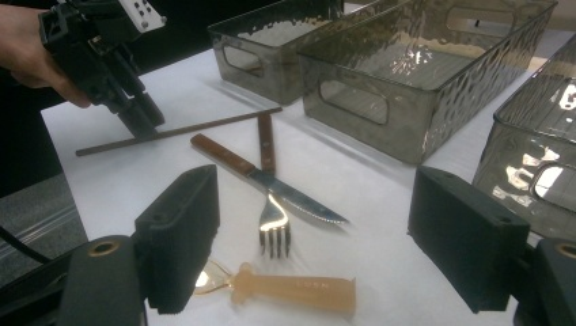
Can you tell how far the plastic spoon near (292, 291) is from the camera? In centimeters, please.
approx. 18.5 cm
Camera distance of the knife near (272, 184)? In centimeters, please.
approx. 26.3 cm
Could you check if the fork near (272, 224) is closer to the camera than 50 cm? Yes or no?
yes
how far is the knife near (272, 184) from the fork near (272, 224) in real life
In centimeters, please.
approx. 4.0 cm
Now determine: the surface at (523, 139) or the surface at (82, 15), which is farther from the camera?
the surface at (82, 15)
